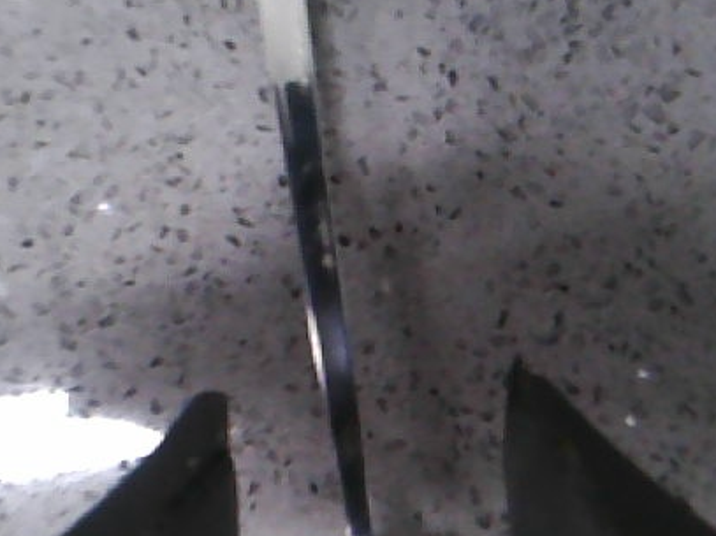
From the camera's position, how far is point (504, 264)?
15.1 centimetres

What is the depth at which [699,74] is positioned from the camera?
0.487 feet

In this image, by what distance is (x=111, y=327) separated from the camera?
150 millimetres

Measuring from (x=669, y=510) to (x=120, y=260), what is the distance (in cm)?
9.9

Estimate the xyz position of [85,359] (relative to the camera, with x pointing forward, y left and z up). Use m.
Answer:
(0.150, 0.047, -0.016)

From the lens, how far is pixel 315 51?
0.478 feet

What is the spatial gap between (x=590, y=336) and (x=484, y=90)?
4.7cm

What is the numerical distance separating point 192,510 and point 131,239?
0.070 metres

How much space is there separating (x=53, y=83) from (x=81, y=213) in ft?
0.074

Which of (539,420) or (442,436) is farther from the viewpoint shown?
(442,436)

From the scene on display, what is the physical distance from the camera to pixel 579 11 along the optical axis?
0.147 metres

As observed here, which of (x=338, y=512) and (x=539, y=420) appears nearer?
(x=539, y=420)

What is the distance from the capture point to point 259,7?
0.145m

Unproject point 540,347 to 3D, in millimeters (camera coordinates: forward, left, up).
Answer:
(153, -32, -14)

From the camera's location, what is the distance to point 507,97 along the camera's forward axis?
0.148 meters

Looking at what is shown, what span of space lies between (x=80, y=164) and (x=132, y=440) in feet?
0.158

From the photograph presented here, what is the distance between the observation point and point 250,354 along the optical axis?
5.95 inches

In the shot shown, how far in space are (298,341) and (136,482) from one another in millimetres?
63

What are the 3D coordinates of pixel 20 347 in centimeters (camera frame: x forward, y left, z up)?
(15.0, 5.8, -1.3)

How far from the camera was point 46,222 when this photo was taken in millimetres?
148
